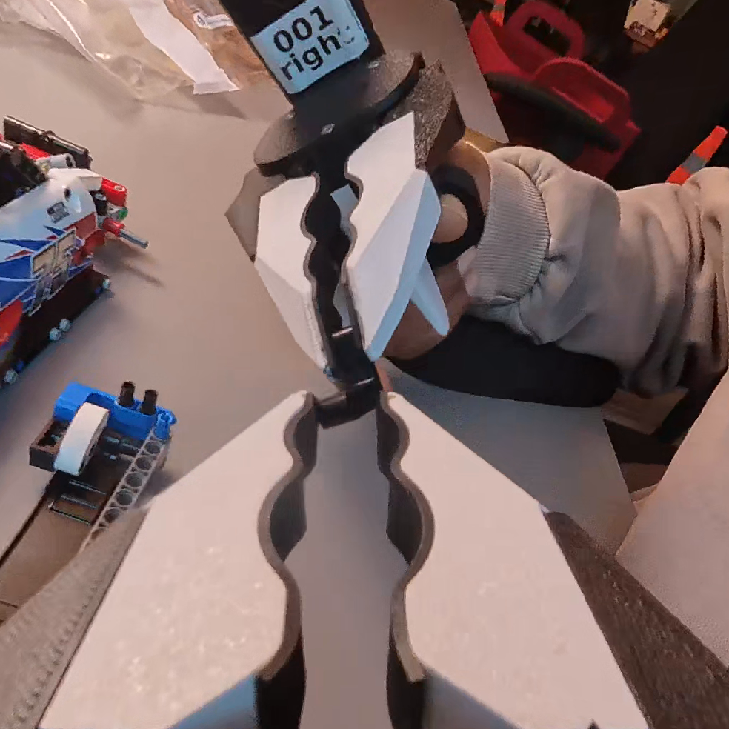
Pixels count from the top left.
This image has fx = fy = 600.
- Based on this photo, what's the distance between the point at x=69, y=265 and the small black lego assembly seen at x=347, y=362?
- It's about 168 mm.
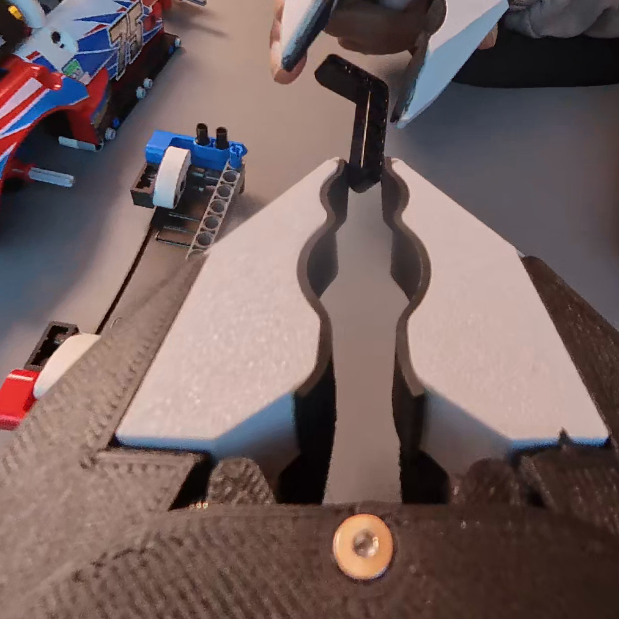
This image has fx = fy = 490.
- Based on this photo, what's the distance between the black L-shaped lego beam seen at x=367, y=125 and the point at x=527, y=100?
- It's about 202 mm.
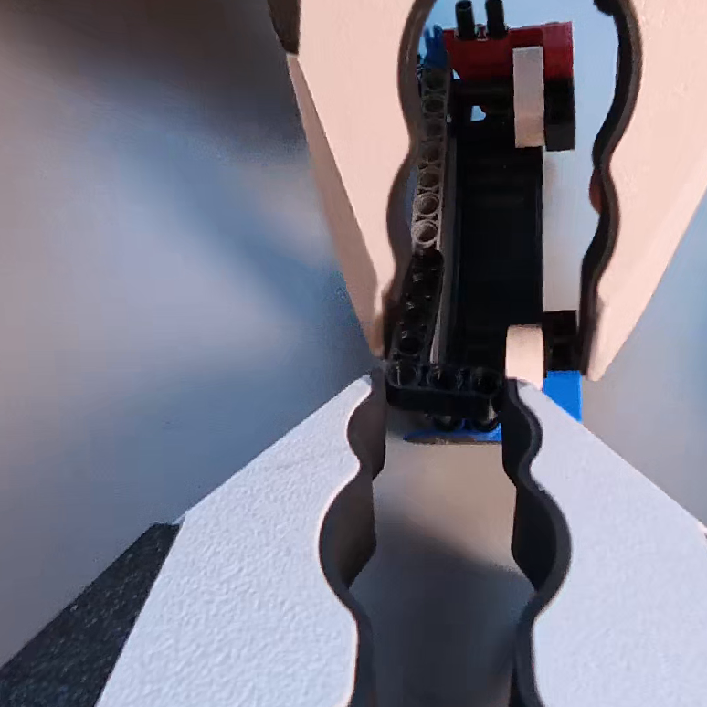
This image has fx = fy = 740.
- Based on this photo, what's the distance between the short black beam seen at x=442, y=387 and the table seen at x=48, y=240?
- It's about 124 mm.
